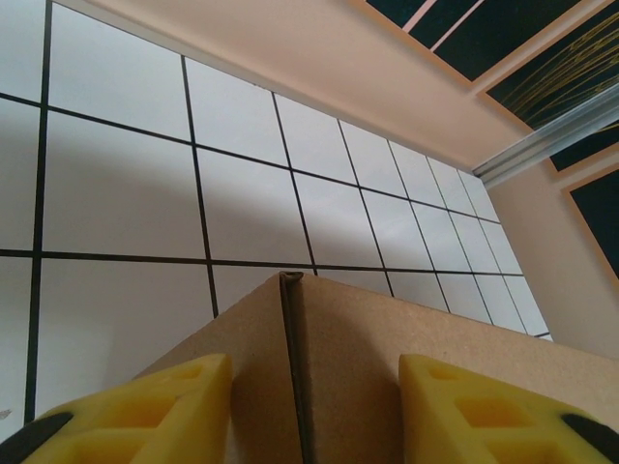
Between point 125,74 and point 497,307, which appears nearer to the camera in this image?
point 125,74

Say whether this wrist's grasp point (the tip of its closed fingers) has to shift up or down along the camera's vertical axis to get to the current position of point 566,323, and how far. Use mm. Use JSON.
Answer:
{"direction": "down", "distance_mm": 121}

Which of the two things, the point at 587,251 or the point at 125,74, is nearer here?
the point at 125,74

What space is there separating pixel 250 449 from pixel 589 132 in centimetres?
80.3

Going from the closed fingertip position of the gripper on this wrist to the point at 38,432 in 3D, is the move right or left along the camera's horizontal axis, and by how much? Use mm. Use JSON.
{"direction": "left", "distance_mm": 43}

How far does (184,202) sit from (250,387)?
21.0 cm

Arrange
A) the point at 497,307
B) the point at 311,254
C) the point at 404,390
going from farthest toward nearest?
the point at 497,307 → the point at 311,254 → the point at 404,390

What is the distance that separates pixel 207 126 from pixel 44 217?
0.498 feet

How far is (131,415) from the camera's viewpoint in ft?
0.234

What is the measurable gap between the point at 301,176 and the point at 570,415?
32.7 centimetres

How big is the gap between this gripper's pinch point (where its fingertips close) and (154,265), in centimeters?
17.6

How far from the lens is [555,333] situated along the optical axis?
26.30 inches

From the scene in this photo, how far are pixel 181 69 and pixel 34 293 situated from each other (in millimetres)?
224

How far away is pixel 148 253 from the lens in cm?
24.0

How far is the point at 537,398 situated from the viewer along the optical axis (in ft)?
0.226

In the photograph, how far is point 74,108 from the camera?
0.250m

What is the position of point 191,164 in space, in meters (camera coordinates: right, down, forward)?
(-0.089, -0.053, 0.293)

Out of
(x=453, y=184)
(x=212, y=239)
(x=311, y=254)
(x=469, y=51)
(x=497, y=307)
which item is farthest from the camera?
(x=453, y=184)

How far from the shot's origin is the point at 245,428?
8.2 cm

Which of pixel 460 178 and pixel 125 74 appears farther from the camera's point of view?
pixel 460 178

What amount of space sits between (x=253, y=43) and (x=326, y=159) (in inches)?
5.49

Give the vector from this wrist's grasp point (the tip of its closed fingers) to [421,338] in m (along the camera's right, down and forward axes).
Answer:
(0.030, -0.006, 0.011)

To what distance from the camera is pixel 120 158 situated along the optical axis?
25.7 centimetres

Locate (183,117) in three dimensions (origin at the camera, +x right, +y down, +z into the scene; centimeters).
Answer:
(-10.1, -9.4, 30.8)

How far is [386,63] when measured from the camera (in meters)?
0.459

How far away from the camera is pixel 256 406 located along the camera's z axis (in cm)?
8.3

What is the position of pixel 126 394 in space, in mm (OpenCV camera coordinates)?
(-34, 30, 71)
